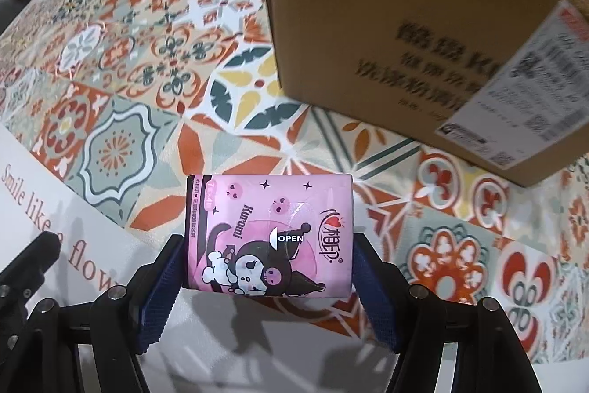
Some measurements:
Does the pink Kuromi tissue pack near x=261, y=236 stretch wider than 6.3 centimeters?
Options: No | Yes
No
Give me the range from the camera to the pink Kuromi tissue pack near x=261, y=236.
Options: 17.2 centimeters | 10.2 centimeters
10.2 centimeters
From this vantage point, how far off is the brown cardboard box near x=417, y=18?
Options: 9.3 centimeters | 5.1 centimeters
9.3 centimeters
